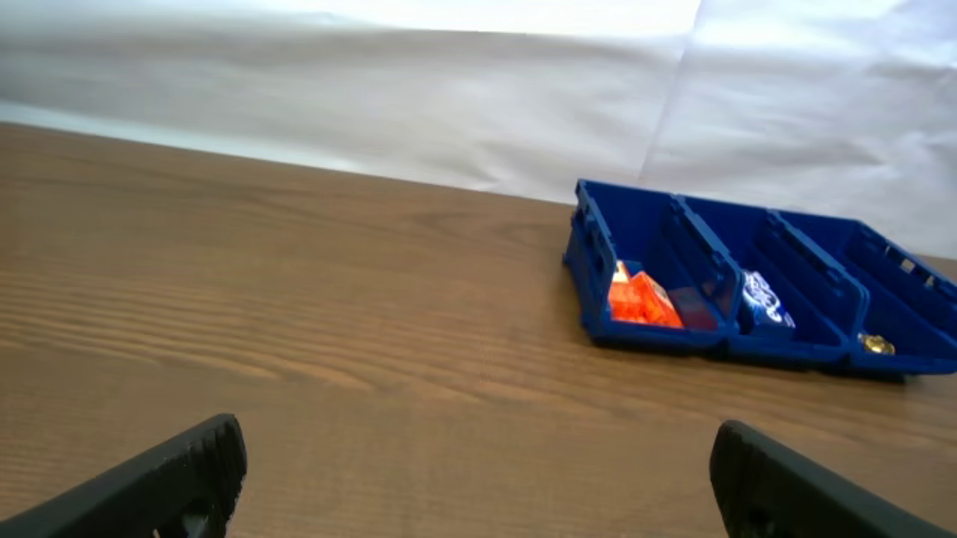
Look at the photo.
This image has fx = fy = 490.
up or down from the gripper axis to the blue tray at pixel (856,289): down
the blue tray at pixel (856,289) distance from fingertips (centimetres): 39.4
